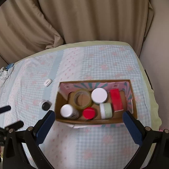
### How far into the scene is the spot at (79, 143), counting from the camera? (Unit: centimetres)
Close to 28.3 cm.

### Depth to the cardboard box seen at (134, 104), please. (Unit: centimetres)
Depth: 23.8 cm.

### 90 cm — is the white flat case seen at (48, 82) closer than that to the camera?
yes

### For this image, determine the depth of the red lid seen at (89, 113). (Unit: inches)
The depth is 12.1 in.

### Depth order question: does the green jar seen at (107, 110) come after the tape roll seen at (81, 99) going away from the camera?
no

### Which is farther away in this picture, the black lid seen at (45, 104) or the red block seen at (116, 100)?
The black lid is farther.

